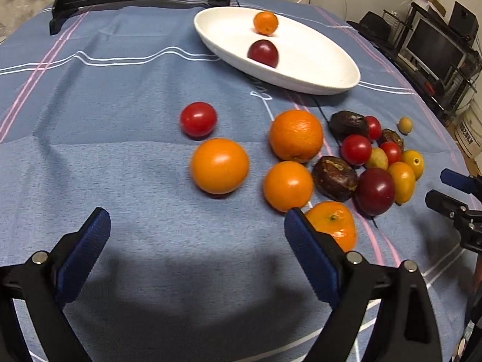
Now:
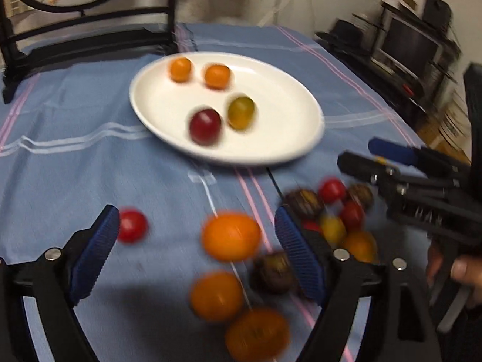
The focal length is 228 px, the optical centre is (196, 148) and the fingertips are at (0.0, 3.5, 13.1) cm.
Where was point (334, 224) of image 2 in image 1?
[378, 150]
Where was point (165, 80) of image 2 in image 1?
[222, 19]
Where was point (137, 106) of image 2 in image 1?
[201, 29]
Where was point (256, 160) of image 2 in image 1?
[307, 87]
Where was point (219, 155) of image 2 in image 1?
[279, 74]
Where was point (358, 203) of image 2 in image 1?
[393, 143]
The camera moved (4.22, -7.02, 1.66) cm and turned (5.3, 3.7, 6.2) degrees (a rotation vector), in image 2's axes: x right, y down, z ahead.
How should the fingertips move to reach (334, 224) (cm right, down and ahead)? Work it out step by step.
In image 1: (378, 150)
Lens distortion: too large to triangulate
Depth by eye ≈ 16.9 cm
Right of the camera ≈ 12.4 cm
Down from the camera ≈ 6.8 cm
From the fingertips = (right, down, depth) − fingertips = (12.4, 6.8, 16.9) − (0.0, 3.5, 13.1) = (12.4, 3.3, 3.8) cm
Between the fingers? no
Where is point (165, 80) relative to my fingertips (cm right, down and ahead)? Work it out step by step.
In image 1: (222, 19)
Lens distortion: too large to triangulate
Depth by eye ≈ 33.2 cm
Right of the camera ≈ -4.8 cm
Down from the camera ≈ -10.2 cm
From the fingertips = (right, down, depth) − fingertips = (-4.8, -10.2, 33.2) − (0.0, 3.5, 13.1) = (-4.8, -13.7, 20.1) cm
Between the fingers? no
